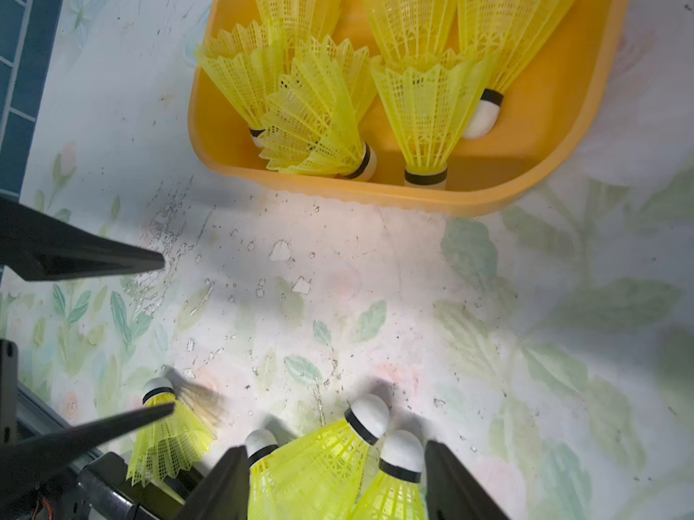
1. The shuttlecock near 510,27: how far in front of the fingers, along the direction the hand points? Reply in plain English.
Something like 0.145 meters.
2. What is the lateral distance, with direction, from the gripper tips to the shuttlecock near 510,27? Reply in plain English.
Estimate: 0.098 meters right.
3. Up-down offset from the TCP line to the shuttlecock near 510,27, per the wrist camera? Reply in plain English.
I'd say 0.129 meters up.
